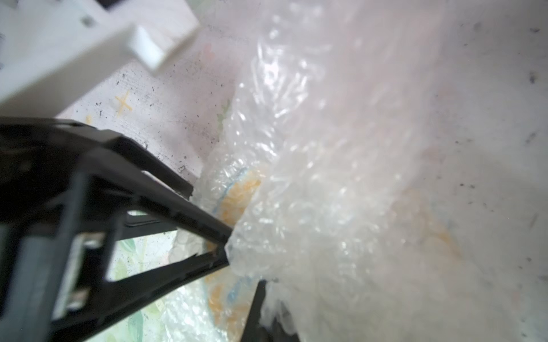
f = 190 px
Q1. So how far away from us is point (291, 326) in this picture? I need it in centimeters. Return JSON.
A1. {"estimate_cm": 6.6}

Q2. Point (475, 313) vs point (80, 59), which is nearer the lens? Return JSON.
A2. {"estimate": "point (80, 59)"}

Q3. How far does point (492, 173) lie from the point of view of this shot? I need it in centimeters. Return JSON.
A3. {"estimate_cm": 10.7}

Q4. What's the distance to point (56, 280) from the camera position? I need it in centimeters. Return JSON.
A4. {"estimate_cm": 6.5}

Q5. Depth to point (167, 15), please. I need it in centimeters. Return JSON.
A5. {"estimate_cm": 7.6}

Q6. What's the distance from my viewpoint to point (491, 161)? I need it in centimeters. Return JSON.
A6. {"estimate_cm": 10.7}

